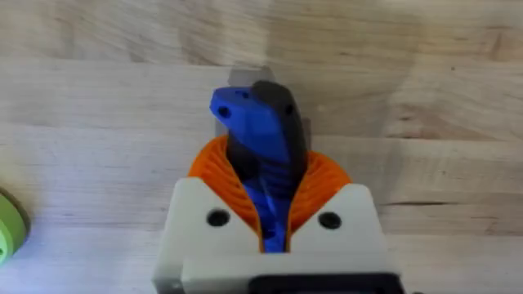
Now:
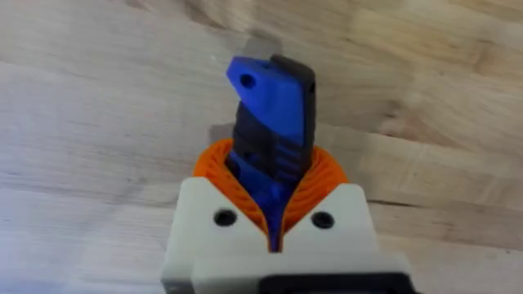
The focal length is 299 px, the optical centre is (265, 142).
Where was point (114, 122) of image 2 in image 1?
[141, 162]
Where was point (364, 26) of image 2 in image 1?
[358, 37]
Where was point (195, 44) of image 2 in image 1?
[197, 84]
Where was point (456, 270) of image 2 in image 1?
[509, 264]
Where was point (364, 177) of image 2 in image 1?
[387, 181]
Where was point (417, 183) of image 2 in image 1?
[446, 180]
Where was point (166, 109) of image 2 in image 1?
[182, 145]
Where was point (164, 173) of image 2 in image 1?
hidden
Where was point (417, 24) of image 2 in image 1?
[416, 24]
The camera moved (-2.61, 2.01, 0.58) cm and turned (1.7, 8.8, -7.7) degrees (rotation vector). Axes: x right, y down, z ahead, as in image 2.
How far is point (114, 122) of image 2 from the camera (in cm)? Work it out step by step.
Same point in image 1: (141, 162)
Lens distortion: small
Without the rotation = (141, 162) rotated by (-1.7, -8.8, 7.7) degrees = (81, 151)
Disparity in x = 81 - 114 = -33 px
Pixels from centre = 81 - 265 = -184 px
Depth = (focal length * move right - pixels from centre * move ahead) / disparity = (299 * (-2.61) - (-184) * 0.58) / (-33) = (-780.39 - (-106.72)) / (-33) = -673.67 / (-33) = 20.4 cm
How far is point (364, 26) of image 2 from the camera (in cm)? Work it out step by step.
Same point in image 1: (358, 37)
Lens distortion: small
Without the rotation = (358, 37) rotated by (-1.7, -8.8, 7.7) degrees = (321, 60)
Disparity in x = 321 - 364 = -43 px
Pixels from centre = 321 - 265 = 56 px
Depth = (focal length * move right - pixels from centre * move ahead) / disparity = (299 * (-2.61) - 56 * 0.58) / (-43) = (-780.39 - 32.48) / (-43) = -812.87 / (-43) = 18.9 cm
